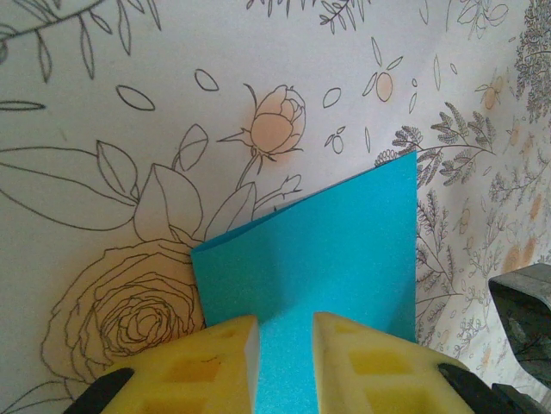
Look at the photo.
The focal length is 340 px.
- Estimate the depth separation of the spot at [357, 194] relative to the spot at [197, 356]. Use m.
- 0.041m
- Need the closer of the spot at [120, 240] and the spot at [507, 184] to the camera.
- The spot at [120, 240]
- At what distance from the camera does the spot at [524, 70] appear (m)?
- 0.187m
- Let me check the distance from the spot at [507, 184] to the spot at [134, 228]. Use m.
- 0.220m
